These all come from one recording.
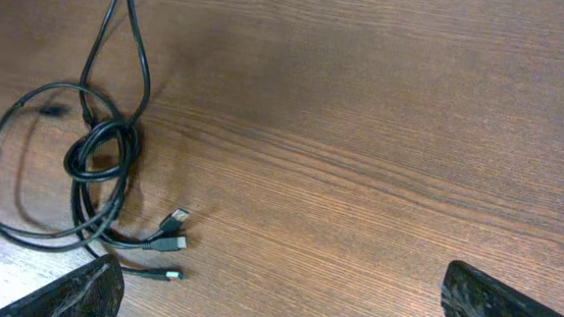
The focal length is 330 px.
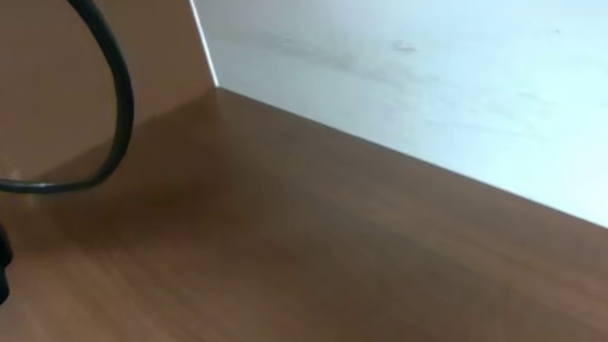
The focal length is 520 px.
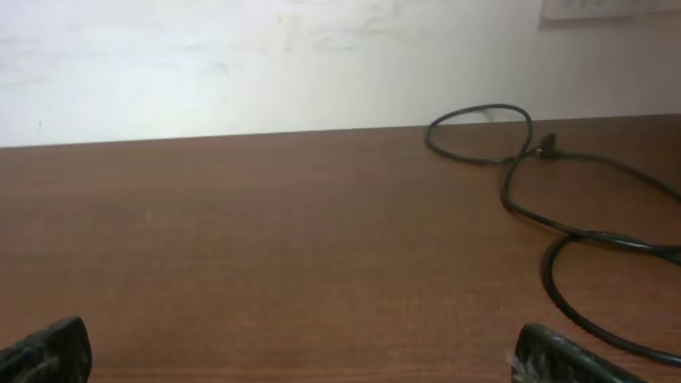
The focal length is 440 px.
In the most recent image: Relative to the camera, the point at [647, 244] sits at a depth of 15.5 in.
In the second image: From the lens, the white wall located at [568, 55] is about 21.0 in away.
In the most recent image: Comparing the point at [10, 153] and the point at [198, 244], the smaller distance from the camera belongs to the point at [198, 244].
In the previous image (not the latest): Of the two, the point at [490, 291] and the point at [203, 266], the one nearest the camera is the point at [490, 291].
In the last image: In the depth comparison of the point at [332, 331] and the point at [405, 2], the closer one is the point at [332, 331].
